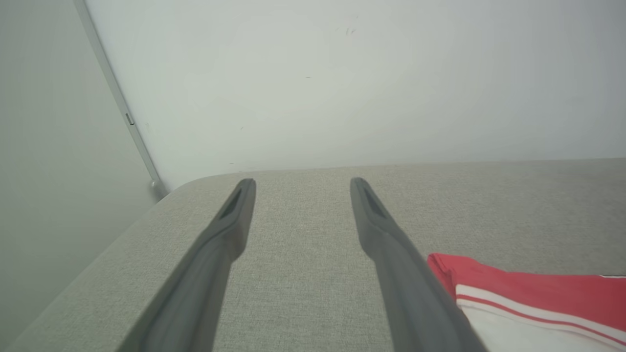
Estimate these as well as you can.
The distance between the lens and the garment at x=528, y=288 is 19.7 cm.
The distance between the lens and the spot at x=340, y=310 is 21.5 cm.
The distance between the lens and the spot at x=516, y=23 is 48.8 cm.
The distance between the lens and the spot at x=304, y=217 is 33.8 cm.
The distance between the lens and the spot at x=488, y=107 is 57.3 cm.
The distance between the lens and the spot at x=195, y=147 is 74.3 cm.
